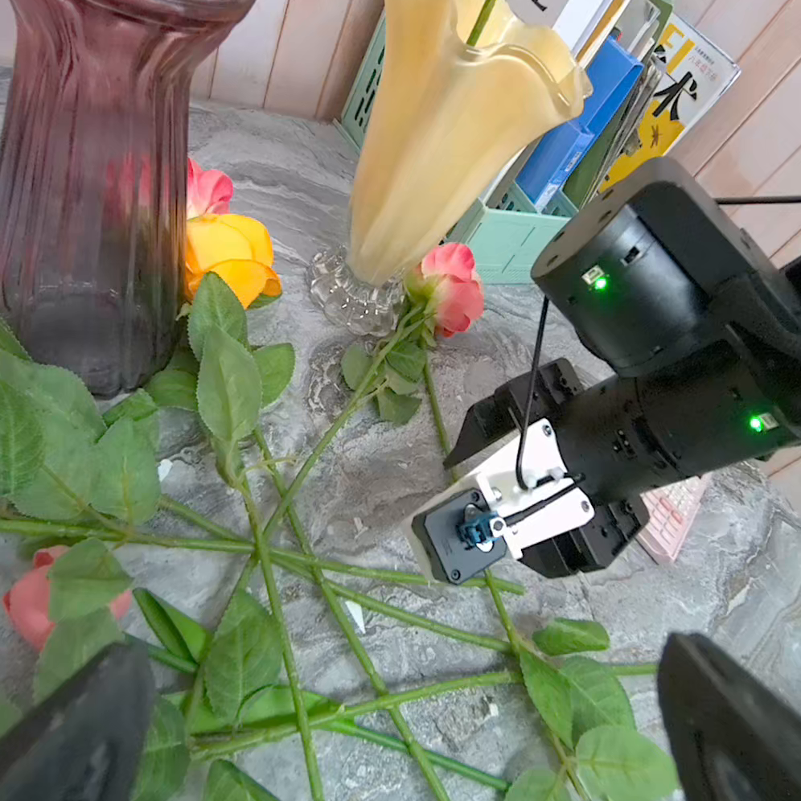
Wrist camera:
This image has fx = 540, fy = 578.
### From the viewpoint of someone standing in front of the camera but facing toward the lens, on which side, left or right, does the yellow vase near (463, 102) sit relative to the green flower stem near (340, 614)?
left

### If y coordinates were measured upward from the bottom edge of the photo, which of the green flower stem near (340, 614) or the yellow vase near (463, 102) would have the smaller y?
the green flower stem

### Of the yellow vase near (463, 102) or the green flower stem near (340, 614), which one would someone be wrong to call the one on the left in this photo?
the yellow vase

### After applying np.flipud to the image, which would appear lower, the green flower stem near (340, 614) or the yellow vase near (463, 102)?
the yellow vase

